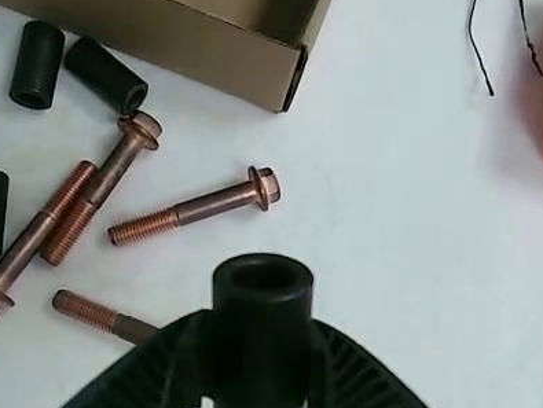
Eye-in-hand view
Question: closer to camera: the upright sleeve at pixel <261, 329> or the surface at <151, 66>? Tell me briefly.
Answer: Pretty sure it's the upright sleeve at pixel <261, 329>.

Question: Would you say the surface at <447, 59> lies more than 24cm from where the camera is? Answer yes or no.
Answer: yes

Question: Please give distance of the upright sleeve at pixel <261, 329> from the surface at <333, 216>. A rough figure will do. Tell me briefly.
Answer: Roughly 16cm in a straight line.

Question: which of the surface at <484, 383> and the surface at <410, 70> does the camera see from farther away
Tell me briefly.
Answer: Farther: the surface at <410, 70>

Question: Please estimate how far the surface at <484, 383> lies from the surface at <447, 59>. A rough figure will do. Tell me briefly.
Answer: It's about 16cm.

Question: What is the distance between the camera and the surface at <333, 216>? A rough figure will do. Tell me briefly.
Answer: Looks like 28cm.

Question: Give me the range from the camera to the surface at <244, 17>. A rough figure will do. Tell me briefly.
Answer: Around 31cm.

